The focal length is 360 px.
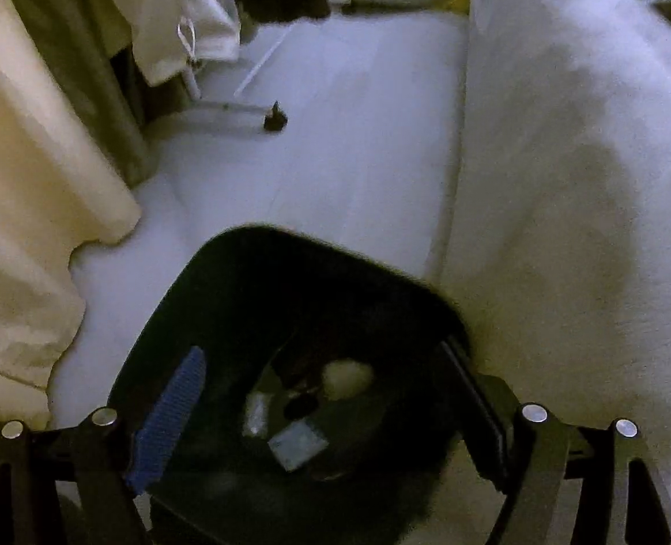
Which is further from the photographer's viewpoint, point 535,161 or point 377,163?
point 377,163

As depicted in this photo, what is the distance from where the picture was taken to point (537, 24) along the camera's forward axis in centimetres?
28.0

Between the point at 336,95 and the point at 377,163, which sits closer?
the point at 377,163

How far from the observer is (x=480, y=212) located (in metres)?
0.34

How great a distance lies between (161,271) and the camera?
0.56 m

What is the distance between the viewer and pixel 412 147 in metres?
0.66

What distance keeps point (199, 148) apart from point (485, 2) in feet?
2.46

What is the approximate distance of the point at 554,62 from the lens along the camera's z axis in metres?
0.23

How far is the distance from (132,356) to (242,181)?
47.6cm

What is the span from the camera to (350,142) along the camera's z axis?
66.9 cm

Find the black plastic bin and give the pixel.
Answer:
(297, 297)

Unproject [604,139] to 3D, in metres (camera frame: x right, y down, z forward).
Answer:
(0.158, -0.073, 0.150)

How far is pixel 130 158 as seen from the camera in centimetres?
57.0

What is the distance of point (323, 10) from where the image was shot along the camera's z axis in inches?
16.05

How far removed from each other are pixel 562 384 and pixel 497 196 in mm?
204

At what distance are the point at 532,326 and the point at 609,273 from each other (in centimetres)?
5.5

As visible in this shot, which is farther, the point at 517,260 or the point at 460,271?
the point at 460,271

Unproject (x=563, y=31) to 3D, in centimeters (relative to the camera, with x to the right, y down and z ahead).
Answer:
(22.0, -21.9, 22.3)
